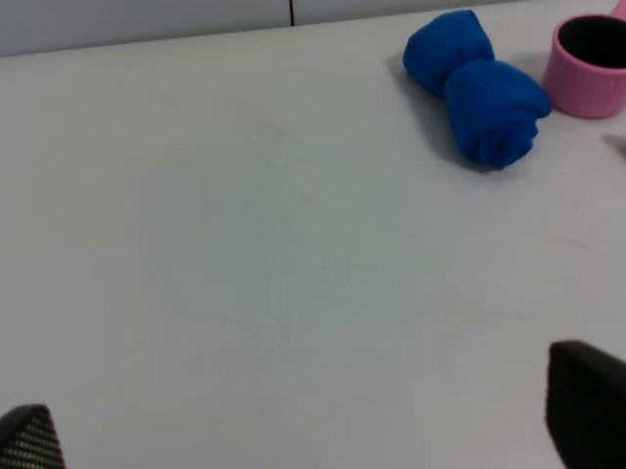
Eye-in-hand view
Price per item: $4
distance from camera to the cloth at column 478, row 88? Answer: 47.3 centimeters
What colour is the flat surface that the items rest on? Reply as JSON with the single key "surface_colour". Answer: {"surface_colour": "white"}
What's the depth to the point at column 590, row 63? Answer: 54.7 centimeters
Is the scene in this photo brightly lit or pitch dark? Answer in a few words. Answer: Brightly lit
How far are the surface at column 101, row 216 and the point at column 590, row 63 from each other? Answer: 45.0 centimeters
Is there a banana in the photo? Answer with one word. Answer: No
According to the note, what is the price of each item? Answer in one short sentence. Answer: Each item costs $4.
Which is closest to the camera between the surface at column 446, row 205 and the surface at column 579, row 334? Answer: the surface at column 579, row 334
